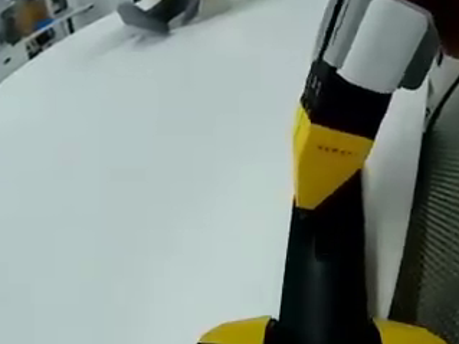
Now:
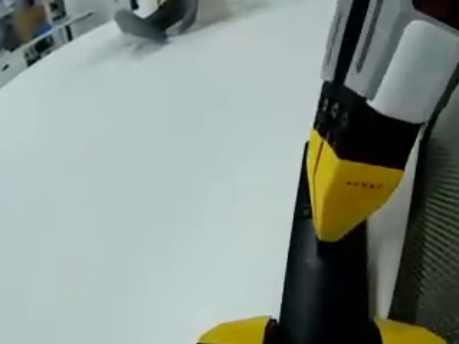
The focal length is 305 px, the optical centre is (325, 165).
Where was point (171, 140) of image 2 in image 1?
[175, 132]
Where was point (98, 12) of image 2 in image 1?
[100, 4]
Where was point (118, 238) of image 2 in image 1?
[122, 231]
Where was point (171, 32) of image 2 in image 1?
[174, 24]
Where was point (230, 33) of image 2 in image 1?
[233, 25]
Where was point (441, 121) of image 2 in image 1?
[444, 116]
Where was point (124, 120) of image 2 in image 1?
[127, 112]
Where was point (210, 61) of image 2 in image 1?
[213, 53]
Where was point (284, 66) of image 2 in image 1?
[287, 59]
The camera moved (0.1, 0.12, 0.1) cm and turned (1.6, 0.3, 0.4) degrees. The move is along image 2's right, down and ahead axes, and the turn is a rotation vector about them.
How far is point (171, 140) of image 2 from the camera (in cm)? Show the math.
Match in image 1: (175, 132)
Lens distortion: too large to triangulate
Estimated depth: about 23.6 cm
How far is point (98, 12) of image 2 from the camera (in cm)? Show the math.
Match in image 1: (100, 4)
Lens distortion: too large to triangulate
Estimated depth: about 188.9 cm
